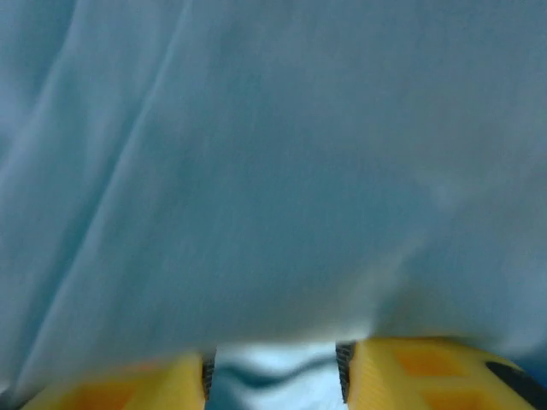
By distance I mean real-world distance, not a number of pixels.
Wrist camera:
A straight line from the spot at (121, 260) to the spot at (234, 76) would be 1.9 in long.
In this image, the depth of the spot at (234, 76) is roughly 2.4 in.
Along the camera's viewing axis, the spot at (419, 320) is 3.1 in out.
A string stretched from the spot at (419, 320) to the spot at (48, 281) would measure 3.5 in.
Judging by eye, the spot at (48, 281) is 3.1 in from the camera.
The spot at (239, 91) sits 2.5 in from the camera.
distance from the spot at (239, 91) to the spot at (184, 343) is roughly 2.1 in
